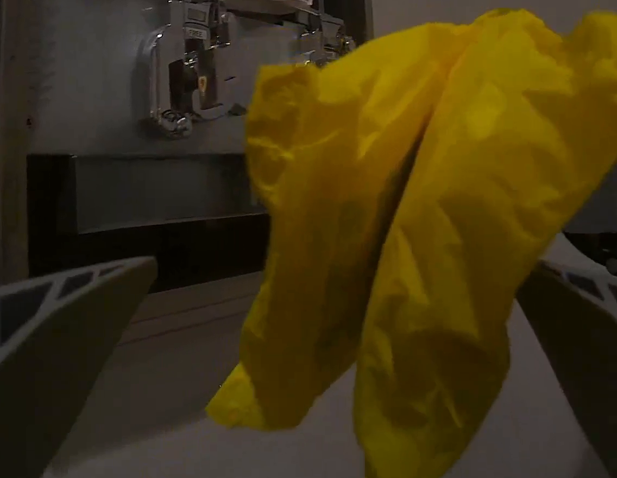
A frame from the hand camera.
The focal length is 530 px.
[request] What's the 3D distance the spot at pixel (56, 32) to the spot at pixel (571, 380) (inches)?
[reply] Roughly 11.1 inches
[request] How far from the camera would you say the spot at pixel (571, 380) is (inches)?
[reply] Roughly 3.6 inches
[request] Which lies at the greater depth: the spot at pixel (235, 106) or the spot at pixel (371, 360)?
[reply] The spot at pixel (235, 106)
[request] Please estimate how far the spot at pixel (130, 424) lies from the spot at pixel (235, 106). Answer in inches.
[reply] Roughly 8.5 inches
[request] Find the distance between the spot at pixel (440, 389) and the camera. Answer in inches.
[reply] Roughly 3.7 inches
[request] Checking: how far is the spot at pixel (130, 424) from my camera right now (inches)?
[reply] Roughly 13.9 inches
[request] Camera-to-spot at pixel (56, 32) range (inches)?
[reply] Roughly 10.4 inches
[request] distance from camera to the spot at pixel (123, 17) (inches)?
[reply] Roughly 11.4 inches
